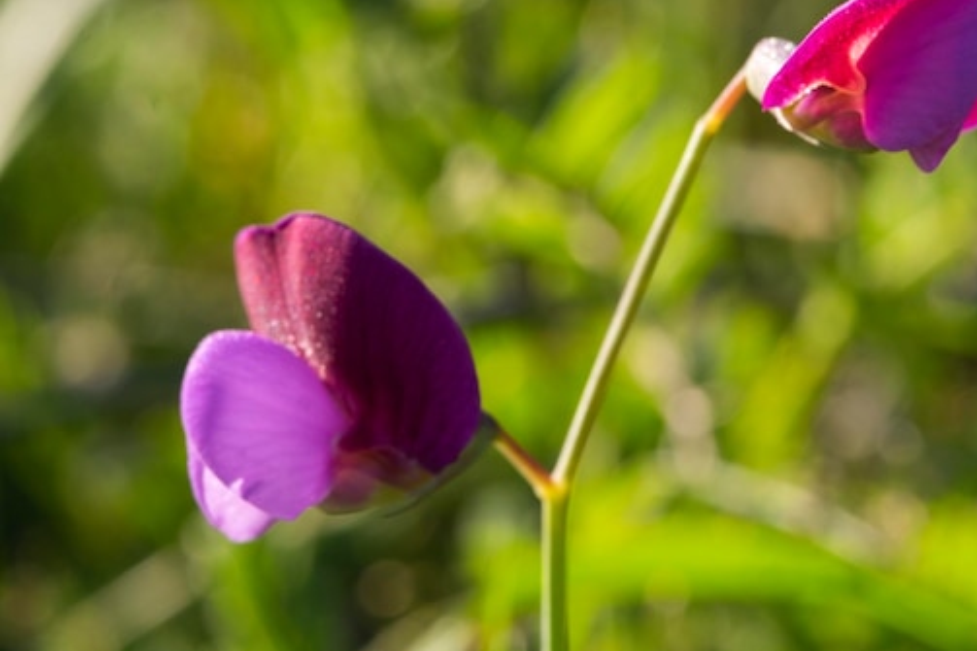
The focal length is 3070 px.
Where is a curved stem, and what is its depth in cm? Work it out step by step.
Pixel: (643, 276)
Edges: (554, 479), (741, 70)
Size in pixels = √((741 - 554)² + (479 - 70)²) = 450 px
True size ≈ 2.8 cm
Depth = focal length · true size / size in pixels = 3070 · 2.8 / 450 = 19.1 cm
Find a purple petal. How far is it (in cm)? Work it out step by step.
Pixel: (364, 335)
Edges: (263, 228), (467, 444)
Size in pixels = √((467 - 263)² + (444 - 228)²) = 297 px
True size ≈ 1.9 cm
Depth = focal length · true size / size in pixels = 3070 · 1.9 / 297 = 19.6 cm
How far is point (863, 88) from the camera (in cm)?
19.5
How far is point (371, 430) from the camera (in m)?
0.199
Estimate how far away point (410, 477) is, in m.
0.199
